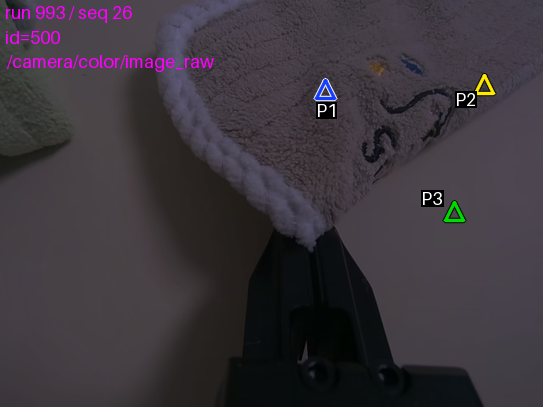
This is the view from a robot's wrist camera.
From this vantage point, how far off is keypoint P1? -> Keypoint P1 sits about 11.7 centimeters away.
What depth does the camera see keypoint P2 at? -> Keypoint P2 sits about 12.8 centimeters away.
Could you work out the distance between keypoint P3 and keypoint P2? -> Somewhere around 5.0 centimeters.
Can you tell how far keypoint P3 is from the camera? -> It's 13.4 centimeters away.
